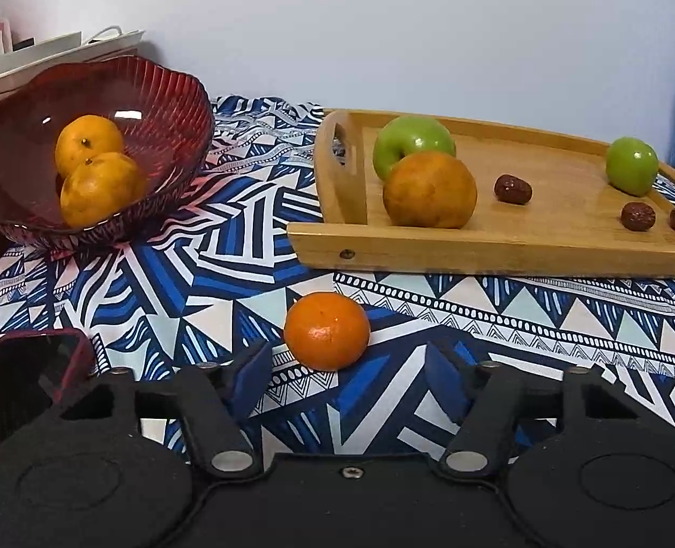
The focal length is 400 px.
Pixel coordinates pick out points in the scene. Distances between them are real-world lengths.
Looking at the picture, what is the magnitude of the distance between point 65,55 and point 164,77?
164 millimetres

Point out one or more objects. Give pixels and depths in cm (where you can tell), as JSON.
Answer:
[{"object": "red glass bowl", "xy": [176, 92]}, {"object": "smartphone", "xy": [16, 393]}, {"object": "loose mandarin", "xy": [327, 331], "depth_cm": 15.6}, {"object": "wooden tray", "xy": [557, 163], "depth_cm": 35.3}]

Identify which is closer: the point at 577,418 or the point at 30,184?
the point at 577,418

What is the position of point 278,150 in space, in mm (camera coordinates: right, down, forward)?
(-55, -115, 358)

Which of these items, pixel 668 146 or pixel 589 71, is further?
pixel 668 146

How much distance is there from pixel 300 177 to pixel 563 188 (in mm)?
225

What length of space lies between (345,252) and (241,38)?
47.9 cm

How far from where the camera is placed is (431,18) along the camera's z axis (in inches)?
18.77

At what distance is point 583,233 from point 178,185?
28.4 centimetres

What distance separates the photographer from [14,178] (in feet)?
0.713

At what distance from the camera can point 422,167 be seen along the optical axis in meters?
0.194

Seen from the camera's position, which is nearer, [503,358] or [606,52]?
[503,358]

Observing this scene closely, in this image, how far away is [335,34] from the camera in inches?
19.80

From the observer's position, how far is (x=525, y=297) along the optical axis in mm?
202

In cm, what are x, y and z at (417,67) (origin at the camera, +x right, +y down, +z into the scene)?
(11.7, -30.3, 52.5)

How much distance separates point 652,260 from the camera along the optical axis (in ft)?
0.656

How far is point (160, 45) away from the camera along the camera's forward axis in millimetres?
516

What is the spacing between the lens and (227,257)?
0.230 m
